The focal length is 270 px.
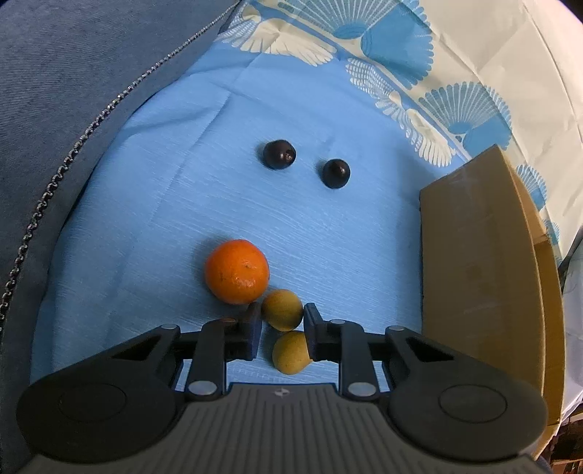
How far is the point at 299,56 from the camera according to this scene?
0.324 metres

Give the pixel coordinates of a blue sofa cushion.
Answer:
[73,91]

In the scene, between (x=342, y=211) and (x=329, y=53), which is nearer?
(x=342, y=211)

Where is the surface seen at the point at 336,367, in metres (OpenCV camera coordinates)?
(0.039, 0.092, 0.186)

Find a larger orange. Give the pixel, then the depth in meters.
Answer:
(237,272), 0.147 meters

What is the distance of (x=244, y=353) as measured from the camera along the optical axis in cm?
10.0

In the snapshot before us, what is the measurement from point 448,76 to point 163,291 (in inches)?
20.89

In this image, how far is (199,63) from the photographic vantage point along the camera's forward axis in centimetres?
23.8

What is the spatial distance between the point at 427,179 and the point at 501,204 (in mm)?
156

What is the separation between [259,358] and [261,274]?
0.056 m

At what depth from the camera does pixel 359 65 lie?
0.376 meters

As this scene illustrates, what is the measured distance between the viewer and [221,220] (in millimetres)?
185

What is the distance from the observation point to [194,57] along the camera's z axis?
9.01 inches

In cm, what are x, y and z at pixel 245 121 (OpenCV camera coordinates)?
(-3.4, -11.0, 22.6)

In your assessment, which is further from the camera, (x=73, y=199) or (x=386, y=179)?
(x=386, y=179)

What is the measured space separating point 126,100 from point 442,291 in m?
0.331

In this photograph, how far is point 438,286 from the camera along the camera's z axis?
25.1 centimetres

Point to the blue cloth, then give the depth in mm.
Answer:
[164,218], 164 mm

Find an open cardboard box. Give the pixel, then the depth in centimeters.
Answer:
[480, 276], 20.7 centimeters

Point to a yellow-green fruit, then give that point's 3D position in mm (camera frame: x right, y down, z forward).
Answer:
(282, 309), at (-1, 36, 145)

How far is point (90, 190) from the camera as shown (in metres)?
0.136

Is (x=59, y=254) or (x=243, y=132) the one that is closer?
(x=59, y=254)
